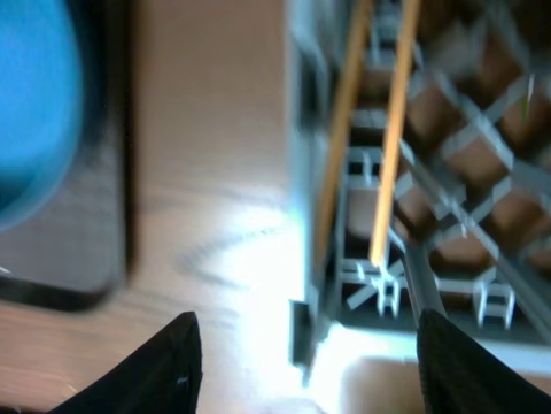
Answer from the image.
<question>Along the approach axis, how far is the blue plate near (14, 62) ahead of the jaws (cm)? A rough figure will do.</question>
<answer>About 19 centimeters.</answer>
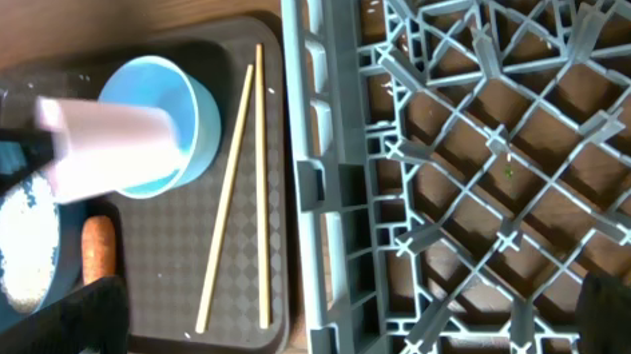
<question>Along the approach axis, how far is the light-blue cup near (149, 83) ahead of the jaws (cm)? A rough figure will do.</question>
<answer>About 30 centimeters.</answer>
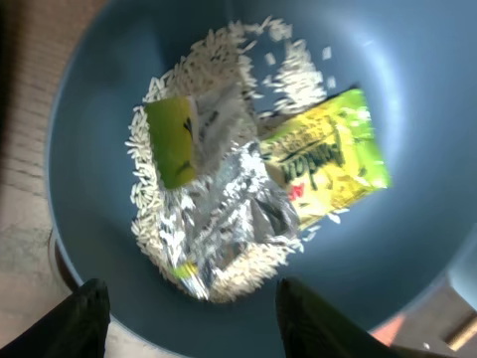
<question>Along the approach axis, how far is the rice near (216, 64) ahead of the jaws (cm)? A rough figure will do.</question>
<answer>About 9 centimeters.</answer>
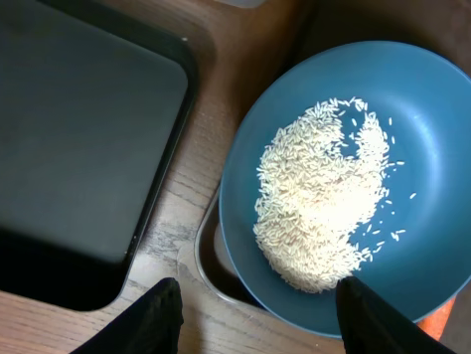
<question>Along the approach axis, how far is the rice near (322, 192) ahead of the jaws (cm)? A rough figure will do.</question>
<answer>About 15 centimeters.</answer>
